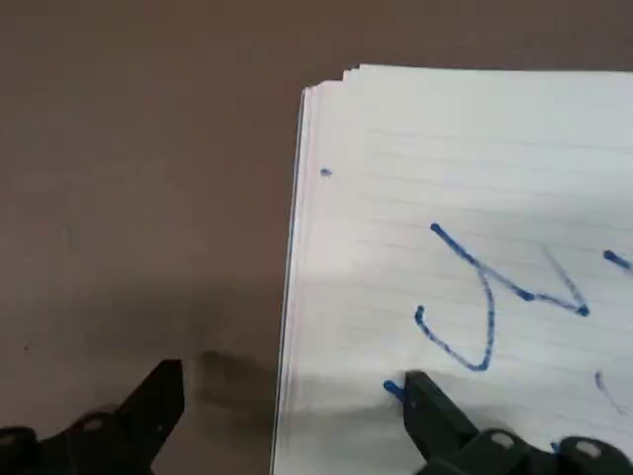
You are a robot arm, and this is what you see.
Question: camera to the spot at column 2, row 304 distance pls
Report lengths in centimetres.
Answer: Approximately 17.5 cm.

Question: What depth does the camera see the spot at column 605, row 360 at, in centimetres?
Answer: Approximately 12.7 cm.

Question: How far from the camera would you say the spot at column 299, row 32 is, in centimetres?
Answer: Approximately 14.9 cm.

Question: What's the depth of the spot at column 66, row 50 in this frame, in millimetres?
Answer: Approximately 166 mm.

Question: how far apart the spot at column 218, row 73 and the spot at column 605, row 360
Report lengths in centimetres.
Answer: Approximately 17.6 cm.

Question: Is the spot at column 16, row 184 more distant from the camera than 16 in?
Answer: No.

